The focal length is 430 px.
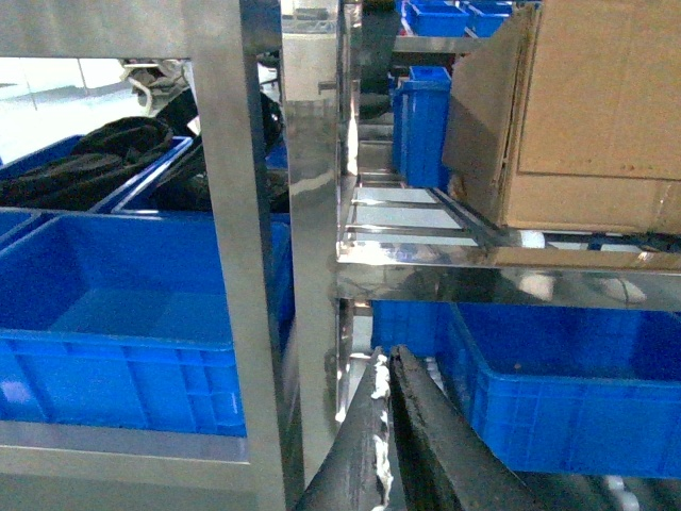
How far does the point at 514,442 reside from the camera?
62.3cm

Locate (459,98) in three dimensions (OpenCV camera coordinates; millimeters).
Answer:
(151, -236, 597)

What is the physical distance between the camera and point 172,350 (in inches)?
19.08

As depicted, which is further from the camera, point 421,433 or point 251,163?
point 251,163

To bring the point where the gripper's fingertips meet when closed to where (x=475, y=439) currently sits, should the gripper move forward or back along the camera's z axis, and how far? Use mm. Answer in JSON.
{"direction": "back", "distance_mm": 30}

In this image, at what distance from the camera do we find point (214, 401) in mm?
523

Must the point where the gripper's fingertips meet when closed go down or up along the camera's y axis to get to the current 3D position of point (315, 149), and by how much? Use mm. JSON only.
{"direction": "up", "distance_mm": 109}

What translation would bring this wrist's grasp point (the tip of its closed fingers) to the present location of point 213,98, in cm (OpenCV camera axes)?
(-10.5, -14.0, 19.6)

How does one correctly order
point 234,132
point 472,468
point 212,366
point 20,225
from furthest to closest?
point 20,225, point 212,366, point 234,132, point 472,468

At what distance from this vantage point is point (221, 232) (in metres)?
0.354

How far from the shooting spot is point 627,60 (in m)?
0.361

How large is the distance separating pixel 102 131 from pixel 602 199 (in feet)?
3.883

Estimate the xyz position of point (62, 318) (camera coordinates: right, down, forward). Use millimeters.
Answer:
(-512, 93, 752)

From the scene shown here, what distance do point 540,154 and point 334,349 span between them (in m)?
0.261

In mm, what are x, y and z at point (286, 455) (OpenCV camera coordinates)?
(-79, 231, 522)

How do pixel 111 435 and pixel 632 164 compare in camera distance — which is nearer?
pixel 632 164

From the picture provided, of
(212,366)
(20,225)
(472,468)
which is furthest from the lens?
(20,225)

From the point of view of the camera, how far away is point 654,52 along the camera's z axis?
359 mm

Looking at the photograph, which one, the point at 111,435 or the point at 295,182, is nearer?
the point at 295,182

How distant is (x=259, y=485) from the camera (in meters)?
0.533

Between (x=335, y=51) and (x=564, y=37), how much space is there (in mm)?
205

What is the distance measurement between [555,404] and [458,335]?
19.4 centimetres

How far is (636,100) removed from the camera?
1.216 ft

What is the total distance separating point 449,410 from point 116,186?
1.028 metres

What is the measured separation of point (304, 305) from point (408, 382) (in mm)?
302

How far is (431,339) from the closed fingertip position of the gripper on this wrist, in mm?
869

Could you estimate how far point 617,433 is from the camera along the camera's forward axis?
611 mm
